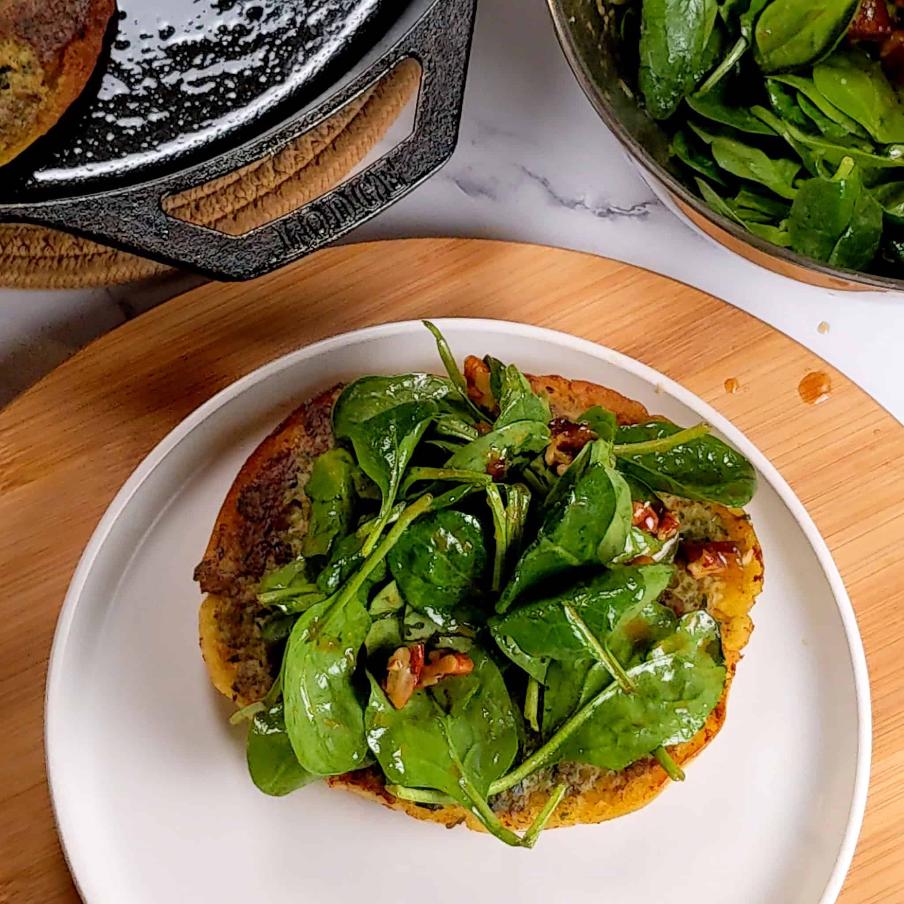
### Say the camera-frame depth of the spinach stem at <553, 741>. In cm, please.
~45.0cm

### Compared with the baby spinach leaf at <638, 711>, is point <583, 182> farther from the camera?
yes

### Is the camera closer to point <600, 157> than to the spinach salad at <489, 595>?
no

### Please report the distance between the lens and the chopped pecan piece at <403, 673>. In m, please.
~0.451m

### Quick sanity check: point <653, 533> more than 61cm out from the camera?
no

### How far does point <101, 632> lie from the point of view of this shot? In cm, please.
~51.0cm

